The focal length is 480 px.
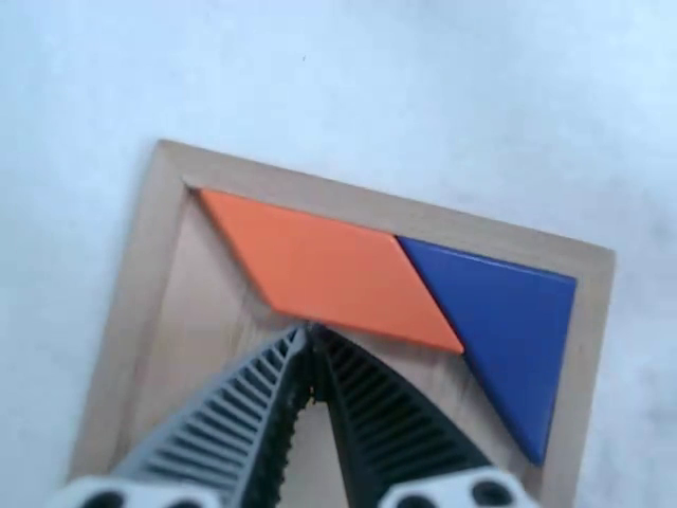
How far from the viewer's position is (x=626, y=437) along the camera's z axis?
0.131 meters

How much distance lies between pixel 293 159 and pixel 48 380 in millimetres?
84

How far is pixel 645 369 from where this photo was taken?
0.133 meters

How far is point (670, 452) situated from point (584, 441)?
0.084 ft

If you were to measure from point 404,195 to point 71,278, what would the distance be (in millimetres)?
89

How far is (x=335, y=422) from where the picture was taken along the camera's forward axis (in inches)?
3.95

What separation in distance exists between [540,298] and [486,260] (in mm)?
18

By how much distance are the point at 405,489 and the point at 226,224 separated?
0.078 metres

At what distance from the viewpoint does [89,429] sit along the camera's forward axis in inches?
4.76

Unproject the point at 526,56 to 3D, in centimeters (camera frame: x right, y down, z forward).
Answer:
(5.3, -5.5, 13.5)

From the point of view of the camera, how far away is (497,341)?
0.422ft

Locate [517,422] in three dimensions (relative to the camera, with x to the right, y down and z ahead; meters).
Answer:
(0.048, 0.045, 0.127)

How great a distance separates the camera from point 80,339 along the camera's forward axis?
122 millimetres

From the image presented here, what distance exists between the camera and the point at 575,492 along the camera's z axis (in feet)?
0.425

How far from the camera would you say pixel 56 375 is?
0.396ft

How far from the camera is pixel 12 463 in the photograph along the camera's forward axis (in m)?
0.119

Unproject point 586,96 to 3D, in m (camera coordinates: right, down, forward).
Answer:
(0.070, -0.044, 0.136)
